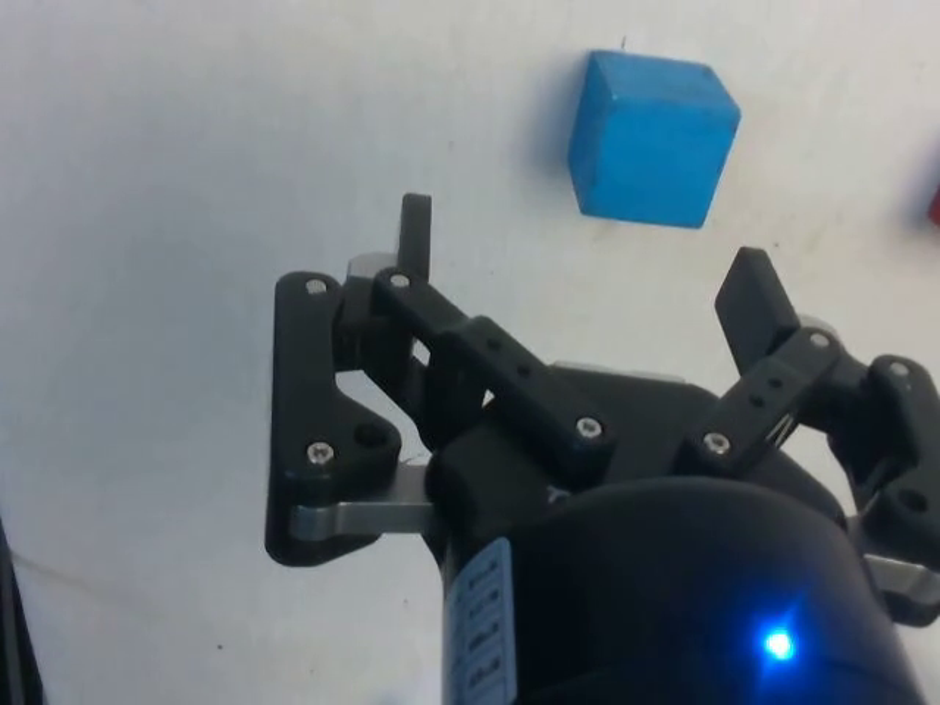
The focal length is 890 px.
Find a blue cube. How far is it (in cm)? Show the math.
Pixel: (651, 137)
Endpoints: (640, 222), (666, 59)
Apparent size = √((666 - 640)² + (222 - 59)²) = 165 px
True size ≈ 6.7 cm
Depth = focal length · true size / apparent size = 890 · 6.7 / 165 = 36.1 cm
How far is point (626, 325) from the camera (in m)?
0.448
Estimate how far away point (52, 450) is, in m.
0.484
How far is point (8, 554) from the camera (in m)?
0.535
